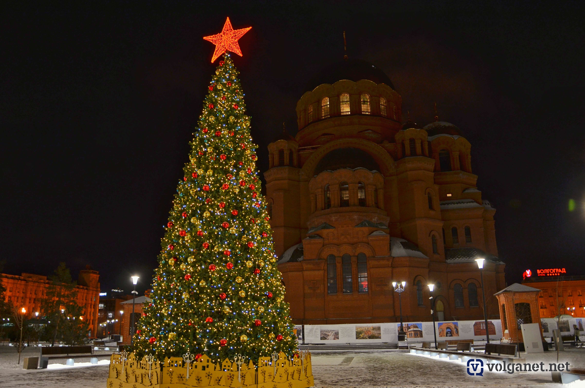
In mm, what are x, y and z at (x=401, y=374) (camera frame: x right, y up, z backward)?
(3440, -5718, -15188)

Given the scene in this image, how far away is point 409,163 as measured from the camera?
41094 mm

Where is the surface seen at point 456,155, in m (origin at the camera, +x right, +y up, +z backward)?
(15.92, 3.73, -46.47)

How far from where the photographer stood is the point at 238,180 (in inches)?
485

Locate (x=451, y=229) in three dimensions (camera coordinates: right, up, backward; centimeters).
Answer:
(1447, -318, -4359)

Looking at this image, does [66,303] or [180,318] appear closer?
[180,318]

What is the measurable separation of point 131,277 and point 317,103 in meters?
27.8

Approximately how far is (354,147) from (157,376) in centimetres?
3380

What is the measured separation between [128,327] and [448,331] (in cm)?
2147

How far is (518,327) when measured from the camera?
98.3ft

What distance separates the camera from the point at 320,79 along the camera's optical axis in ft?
159

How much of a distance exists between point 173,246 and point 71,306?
33.2 m

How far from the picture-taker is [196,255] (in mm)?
11555

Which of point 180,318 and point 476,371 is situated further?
point 476,371

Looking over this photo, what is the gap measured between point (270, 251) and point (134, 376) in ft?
14.1

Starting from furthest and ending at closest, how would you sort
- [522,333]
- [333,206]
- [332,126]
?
[332,126] > [333,206] > [522,333]

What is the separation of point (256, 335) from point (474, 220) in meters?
36.1

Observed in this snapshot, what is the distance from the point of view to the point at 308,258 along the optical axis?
37188mm

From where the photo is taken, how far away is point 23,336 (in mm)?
35656

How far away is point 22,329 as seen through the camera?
24.4 m

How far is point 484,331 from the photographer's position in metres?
30.3

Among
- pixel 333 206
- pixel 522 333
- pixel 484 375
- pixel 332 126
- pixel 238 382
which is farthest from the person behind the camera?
pixel 332 126
